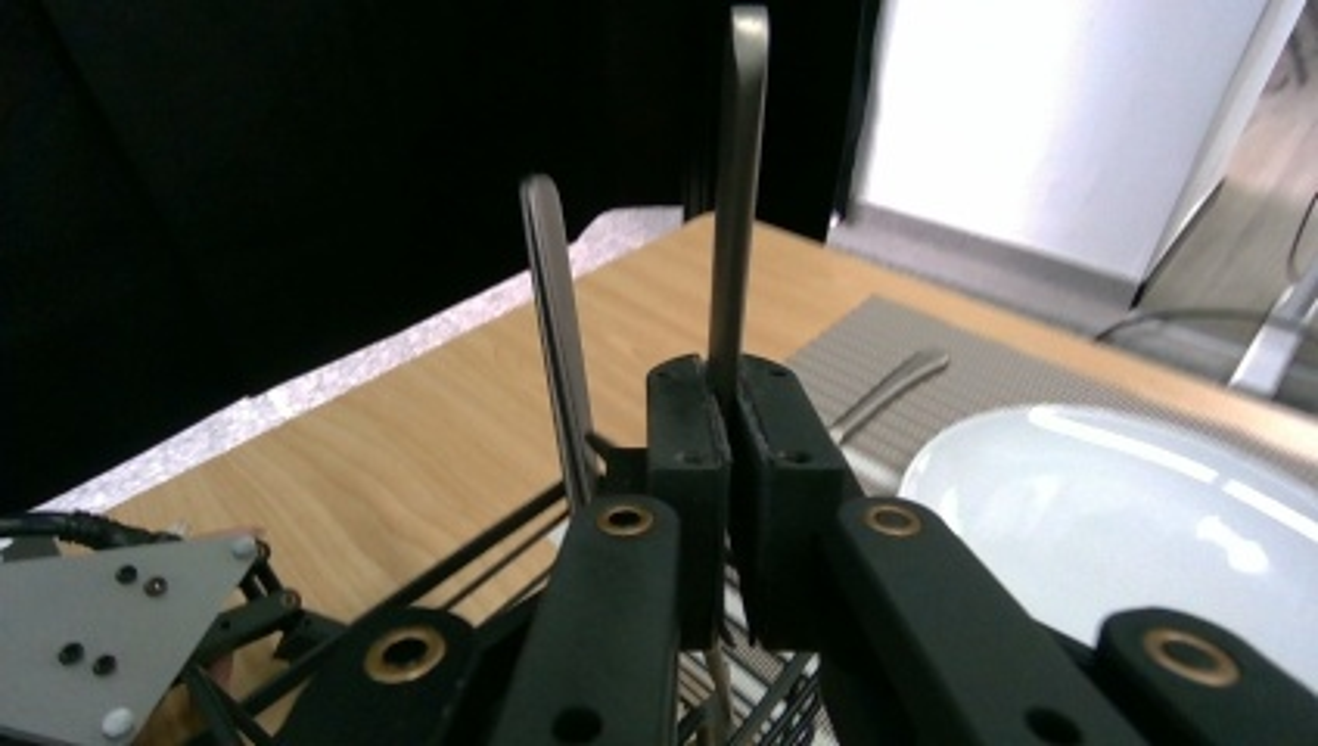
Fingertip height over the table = 17.9 centimetres
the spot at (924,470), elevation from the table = 1.5 centimetres
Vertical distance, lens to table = 25.3 centimetres
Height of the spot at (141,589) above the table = 11.2 centimetres
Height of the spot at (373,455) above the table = 0.0 centimetres
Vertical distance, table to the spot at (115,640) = 10.8 centimetres
